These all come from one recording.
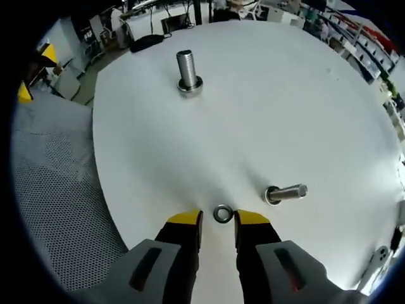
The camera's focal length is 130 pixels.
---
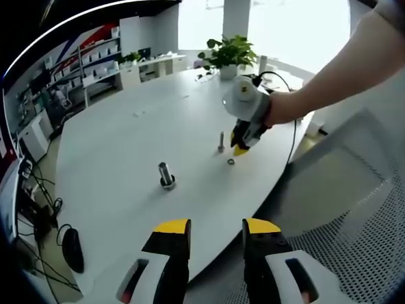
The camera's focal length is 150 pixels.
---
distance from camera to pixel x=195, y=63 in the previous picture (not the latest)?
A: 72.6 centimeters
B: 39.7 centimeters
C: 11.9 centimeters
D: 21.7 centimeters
D: 21.7 centimeters
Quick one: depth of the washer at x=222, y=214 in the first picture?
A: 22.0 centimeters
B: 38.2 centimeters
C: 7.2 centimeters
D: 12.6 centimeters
D: 12.6 centimeters
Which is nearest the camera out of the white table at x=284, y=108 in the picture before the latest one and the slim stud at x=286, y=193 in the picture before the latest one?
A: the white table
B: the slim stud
B: the slim stud
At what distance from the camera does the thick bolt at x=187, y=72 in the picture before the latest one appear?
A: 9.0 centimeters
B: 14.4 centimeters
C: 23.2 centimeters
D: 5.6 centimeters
B: 14.4 centimeters
